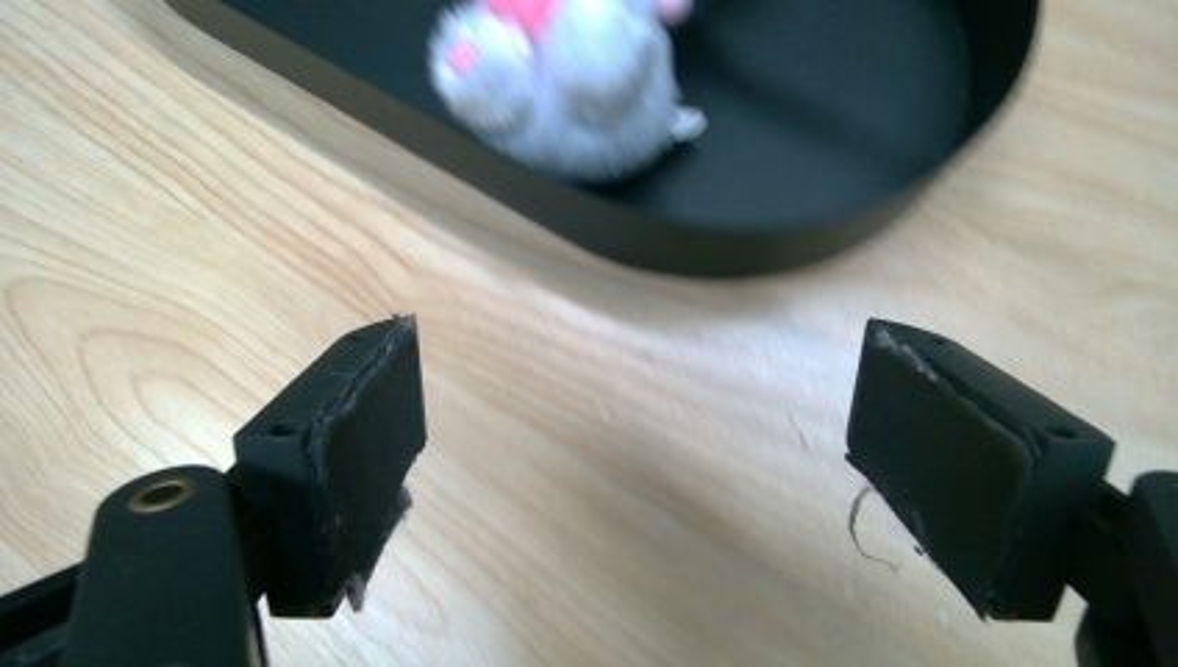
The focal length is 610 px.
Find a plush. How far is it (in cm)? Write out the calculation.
Location: (584, 84)
Edge pixels: (434, 91), (676, 91)
Apparent span = 676 - 434 = 242 px
Real span ≈ 5.5 cm
Depth = focal length · real span / apparent span = 610 · 5.5 / 242 = 13.9 cm
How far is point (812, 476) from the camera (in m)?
0.141
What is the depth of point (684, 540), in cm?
13.8
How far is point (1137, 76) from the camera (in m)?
0.174
